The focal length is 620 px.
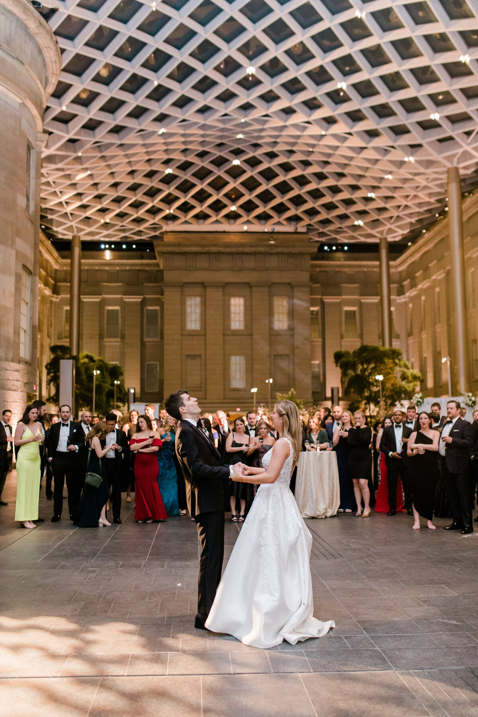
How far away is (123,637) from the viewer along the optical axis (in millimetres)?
4598

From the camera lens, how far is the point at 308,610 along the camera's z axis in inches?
183

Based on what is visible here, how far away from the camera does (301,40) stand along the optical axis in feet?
94.1

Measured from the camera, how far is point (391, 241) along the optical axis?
55.9 meters

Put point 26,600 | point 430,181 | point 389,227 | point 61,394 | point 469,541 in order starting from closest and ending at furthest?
1. point 26,600
2. point 469,541
3. point 61,394
4. point 430,181
5. point 389,227

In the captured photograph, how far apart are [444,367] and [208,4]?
2871 centimetres

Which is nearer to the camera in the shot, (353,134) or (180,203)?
(353,134)

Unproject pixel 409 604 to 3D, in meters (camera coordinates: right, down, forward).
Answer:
(1.49, 2.15, 5.46)

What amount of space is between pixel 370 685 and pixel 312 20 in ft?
99.6

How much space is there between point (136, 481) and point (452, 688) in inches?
295

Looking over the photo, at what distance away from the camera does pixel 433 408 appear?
11.9 metres

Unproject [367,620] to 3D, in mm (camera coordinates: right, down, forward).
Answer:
(1029, 2105, 5016)

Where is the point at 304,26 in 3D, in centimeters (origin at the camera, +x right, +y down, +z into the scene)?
(300, -1529, 2870)

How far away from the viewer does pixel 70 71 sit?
3061cm

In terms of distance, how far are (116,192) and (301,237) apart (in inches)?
627

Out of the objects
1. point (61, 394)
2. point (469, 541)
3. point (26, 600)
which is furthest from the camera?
point (61, 394)

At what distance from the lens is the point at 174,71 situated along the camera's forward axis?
103ft

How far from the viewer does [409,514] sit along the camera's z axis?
11.3 metres

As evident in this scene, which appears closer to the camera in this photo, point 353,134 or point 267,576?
point 267,576

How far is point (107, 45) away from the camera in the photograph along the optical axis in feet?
96.1

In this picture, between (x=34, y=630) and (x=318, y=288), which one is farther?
(x=318, y=288)

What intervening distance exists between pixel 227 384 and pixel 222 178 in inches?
628

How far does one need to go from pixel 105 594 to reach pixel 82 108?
3183 cm
